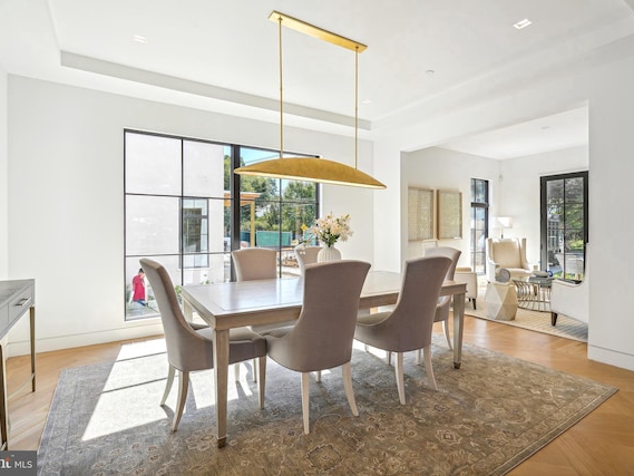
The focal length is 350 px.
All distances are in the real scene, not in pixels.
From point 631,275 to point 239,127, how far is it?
434 cm

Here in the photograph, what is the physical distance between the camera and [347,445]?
193 centimetres

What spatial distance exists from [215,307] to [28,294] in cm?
142

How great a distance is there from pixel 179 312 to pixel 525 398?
95.0 inches

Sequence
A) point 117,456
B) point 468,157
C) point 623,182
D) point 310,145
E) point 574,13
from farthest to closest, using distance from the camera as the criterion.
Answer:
point 468,157 → point 310,145 → point 623,182 → point 574,13 → point 117,456

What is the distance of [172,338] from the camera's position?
6.76ft

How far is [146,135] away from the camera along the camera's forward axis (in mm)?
3975

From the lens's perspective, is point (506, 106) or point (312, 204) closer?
point (506, 106)

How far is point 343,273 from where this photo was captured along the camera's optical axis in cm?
199

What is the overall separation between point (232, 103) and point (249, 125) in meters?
0.58

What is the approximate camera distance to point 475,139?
20.1 feet

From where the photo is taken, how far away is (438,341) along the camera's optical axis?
3727 millimetres

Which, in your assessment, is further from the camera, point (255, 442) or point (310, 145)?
point (310, 145)

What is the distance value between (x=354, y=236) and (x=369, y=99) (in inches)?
81.5

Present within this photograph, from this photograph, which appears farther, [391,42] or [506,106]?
[506,106]

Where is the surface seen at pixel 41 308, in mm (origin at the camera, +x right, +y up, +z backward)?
(-2679, -682, -3370)

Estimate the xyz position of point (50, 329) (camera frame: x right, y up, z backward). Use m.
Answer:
(-2.63, -0.90, -3.42)

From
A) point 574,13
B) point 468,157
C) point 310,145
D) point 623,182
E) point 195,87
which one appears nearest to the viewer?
point 574,13

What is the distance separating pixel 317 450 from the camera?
1.88 metres

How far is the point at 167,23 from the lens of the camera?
8.73 feet

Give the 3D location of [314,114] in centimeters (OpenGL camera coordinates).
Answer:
(-3, 163, -457)

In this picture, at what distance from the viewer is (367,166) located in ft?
18.4

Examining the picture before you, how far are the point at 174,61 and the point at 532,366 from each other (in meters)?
4.26
